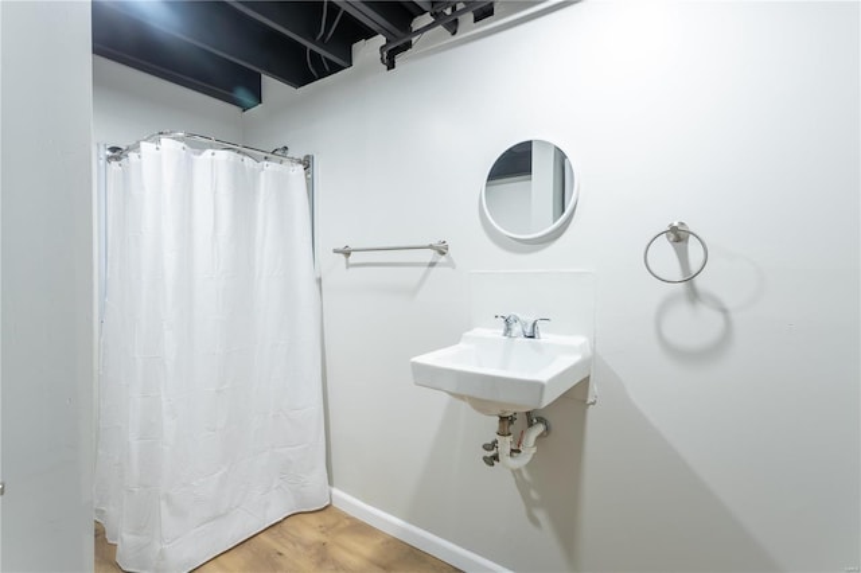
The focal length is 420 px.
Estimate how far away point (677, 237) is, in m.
1.262
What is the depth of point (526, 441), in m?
1.442
